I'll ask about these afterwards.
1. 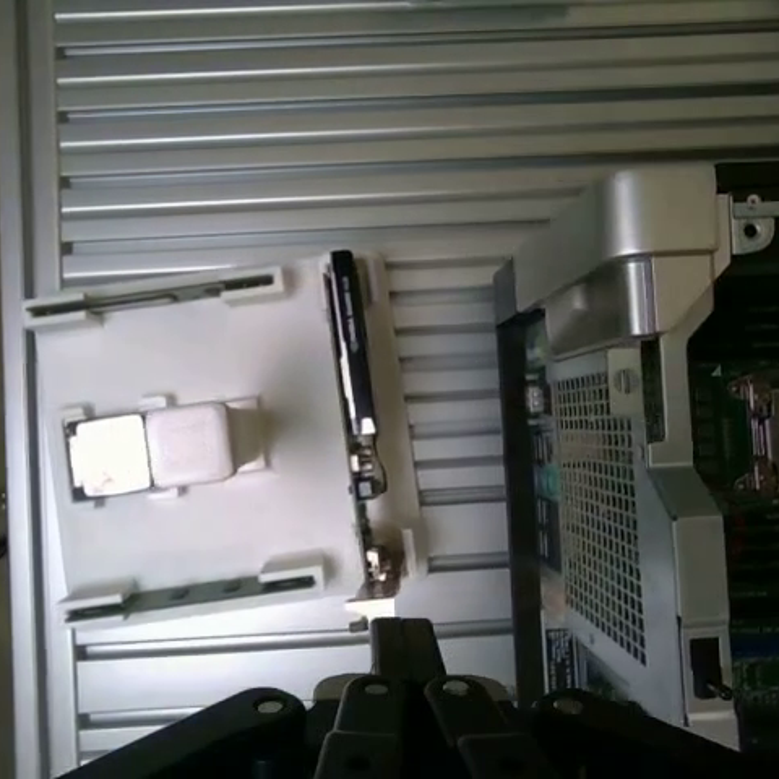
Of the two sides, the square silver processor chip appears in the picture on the left.
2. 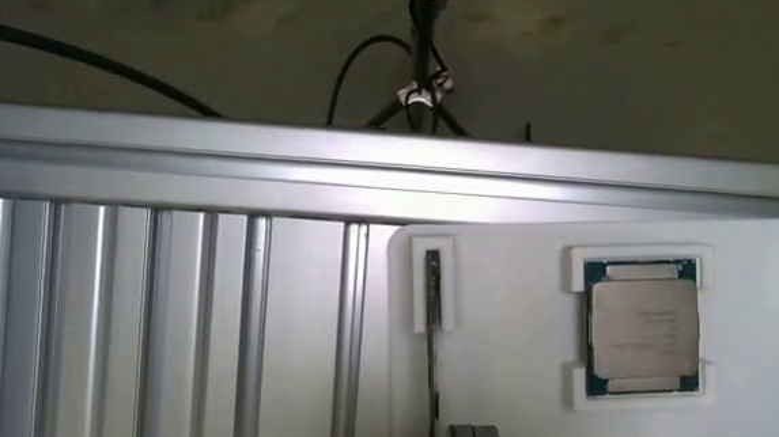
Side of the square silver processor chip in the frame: right.
